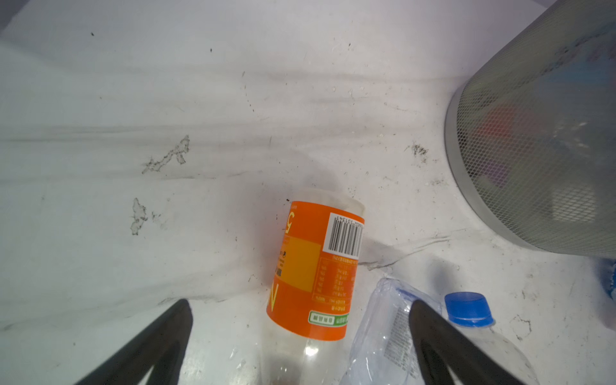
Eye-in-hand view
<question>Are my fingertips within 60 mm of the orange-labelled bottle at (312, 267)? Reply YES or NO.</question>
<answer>YES</answer>
